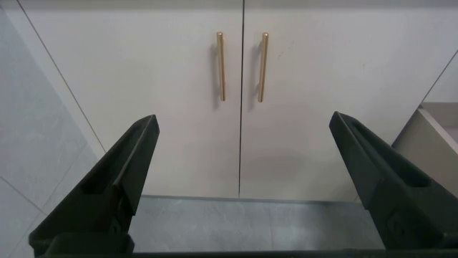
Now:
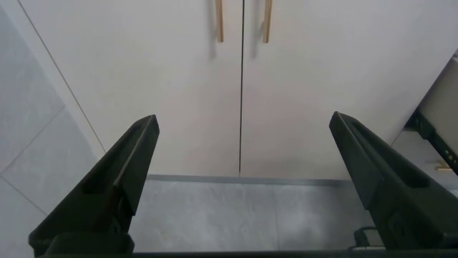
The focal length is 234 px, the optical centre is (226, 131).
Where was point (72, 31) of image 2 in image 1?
[98, 88]
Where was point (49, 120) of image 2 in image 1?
[74, 155]
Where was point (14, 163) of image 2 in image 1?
[48, 197]
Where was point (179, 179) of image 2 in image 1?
[185, 197]
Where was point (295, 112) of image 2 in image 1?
[287, 149]
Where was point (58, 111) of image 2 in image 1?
[81, 147]
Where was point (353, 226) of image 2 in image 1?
[342, 244]
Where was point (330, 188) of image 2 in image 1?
[322, 206]
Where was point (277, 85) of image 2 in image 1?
[271, 129]
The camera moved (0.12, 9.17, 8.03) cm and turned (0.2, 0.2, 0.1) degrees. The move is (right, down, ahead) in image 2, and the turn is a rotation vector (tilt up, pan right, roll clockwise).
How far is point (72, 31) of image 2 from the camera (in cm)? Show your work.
Same point in image 1: (98, 88)
Lens distortion: small
Corrected for the turn = (98, 88) rotated by (-0.2, -0.2, -0.1) degrees = (97, 89)
Parallax in y = 89 - 31 = 58 px
Pixels from centre = 89 - 131 = -42 px
Depth = (focal length * move down - pixels from centre * move ahead) / parallax = (234 * 9.17 - (-42) * 8.03) / 58 = (2145.78 - (-337.26)) / 58 = 2483.04 / 58 = 42.8 cm
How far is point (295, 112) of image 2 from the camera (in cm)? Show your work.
Same point in image 1: (287, 149)
Lens distortion: small
Corrected for the turn = (287, 149) rotated by (-0.2, -0.2, -0.1) degrees = (286, 150)
Parallax in y = 150 - 112 = 38 px
Pixels from centre = 150 - 131 = 19 px
Depth = (focal length * move down - pixels from centre * move ahead) / parallax = (234 * 9.17 - 19 * 8.03) / 38 = (2145.78 - 152.57) / 38 = 1993.21 / 38 = 52.5 cm
